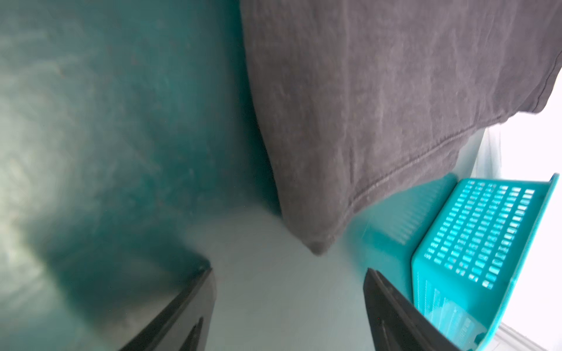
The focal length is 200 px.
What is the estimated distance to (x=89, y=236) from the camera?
0.066 m

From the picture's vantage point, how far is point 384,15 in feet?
0.303

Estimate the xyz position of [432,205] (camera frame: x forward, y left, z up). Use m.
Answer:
(0.319, -0.243, -0.048)

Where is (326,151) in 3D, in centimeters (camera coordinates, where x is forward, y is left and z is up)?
(8.9, -2.0, 0.9)

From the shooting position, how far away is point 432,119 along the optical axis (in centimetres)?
15.2

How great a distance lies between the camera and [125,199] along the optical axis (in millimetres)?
69

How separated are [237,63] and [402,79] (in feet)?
0.324

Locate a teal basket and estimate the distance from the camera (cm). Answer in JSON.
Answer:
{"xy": [475, 237], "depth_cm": 28.2}

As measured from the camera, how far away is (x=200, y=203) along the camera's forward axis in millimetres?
86

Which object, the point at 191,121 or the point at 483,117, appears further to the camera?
the point at 483,117

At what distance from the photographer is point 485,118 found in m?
0.229

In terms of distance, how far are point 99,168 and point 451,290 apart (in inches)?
14.71

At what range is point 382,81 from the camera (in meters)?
0.105

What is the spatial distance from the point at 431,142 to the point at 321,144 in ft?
0.421

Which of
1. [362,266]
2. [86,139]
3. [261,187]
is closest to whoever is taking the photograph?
[86,139]

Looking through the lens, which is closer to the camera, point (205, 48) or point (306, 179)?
point (205, 48)

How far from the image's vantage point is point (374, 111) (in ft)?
0.352

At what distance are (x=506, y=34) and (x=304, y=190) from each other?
26.8cm
